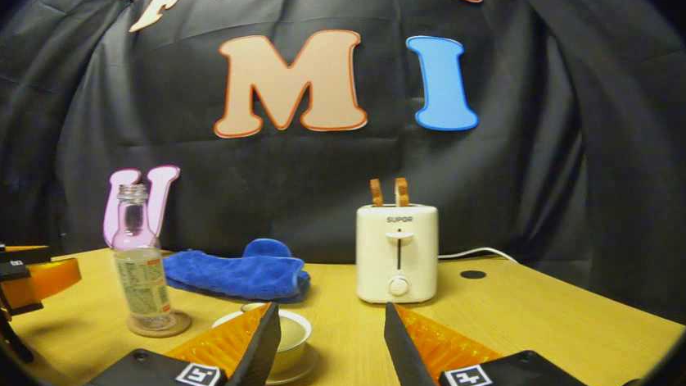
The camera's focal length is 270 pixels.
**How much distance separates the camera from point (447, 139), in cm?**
59.2 cm.

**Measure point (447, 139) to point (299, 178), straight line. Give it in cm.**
37.8 cm.

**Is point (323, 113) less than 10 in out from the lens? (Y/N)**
N.

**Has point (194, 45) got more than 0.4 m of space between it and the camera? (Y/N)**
Y.

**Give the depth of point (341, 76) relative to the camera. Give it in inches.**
22.6 in.

